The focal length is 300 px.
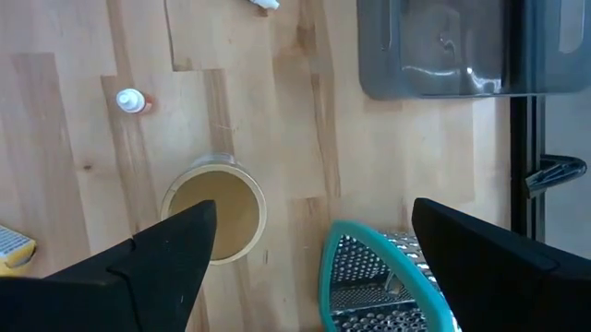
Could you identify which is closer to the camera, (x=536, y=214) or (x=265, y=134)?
(x=265, y=134)

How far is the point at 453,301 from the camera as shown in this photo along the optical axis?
0.285 ft

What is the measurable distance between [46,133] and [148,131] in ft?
0.25

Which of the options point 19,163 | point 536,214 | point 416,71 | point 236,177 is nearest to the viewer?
point 236,177

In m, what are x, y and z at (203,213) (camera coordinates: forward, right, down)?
(0.094, -0.028, 0.015)

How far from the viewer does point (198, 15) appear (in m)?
0.26

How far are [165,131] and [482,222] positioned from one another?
0.804ft

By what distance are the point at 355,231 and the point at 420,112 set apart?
0.15 metres

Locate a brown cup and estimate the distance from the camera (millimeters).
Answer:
(236, 214), 174 millimeters

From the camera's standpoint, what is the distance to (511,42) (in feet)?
1.07

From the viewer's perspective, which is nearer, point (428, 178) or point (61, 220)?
point (61, 220)

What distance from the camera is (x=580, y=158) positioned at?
35.0 centimetres

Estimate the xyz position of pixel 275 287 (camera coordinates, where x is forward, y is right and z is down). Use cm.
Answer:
(29.6, -1.7, 12.2)

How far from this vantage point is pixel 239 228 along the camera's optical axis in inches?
6.84

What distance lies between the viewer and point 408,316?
298 mm

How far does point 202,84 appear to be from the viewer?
0.865ft

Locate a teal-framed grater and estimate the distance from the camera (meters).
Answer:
(383,276), 0.285 meters

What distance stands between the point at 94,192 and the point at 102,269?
0.23 m

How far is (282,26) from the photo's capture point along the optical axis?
27.4 cm
